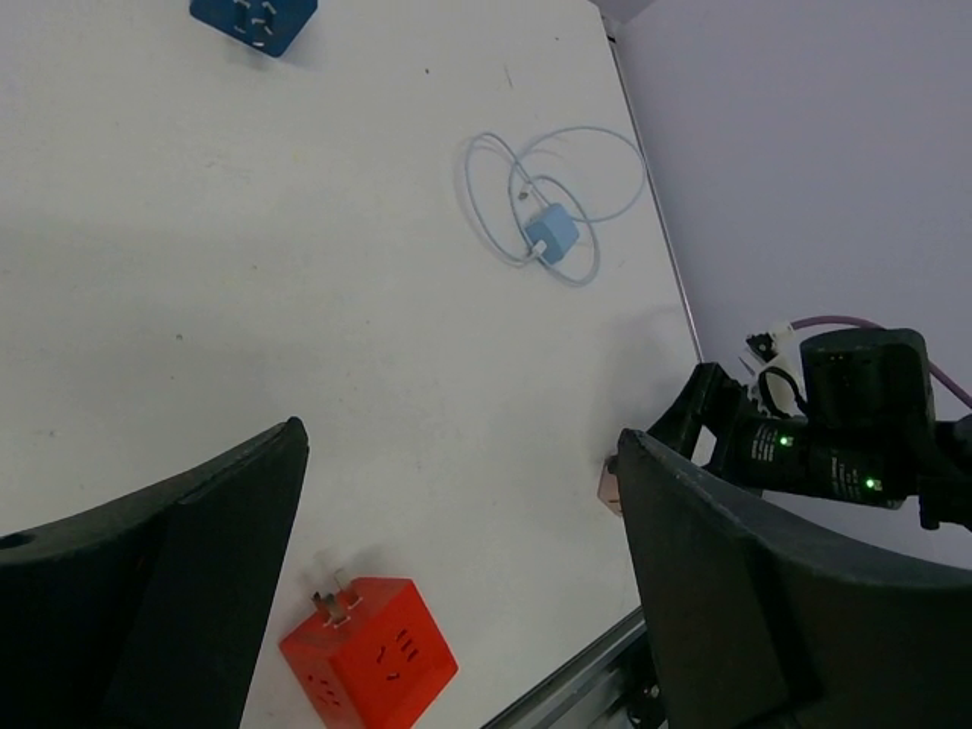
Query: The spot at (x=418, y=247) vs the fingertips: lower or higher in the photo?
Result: In the photo, the spot at (x=418, y=247) appears higher than the fingertips.
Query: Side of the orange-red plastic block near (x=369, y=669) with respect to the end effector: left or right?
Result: Left.
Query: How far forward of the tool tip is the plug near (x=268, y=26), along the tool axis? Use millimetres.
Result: Roughly 322mm.
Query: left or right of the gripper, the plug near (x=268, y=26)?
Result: Confirmed: left.
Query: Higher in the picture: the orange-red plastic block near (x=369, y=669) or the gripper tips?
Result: The gripper tips are higher in the picture.
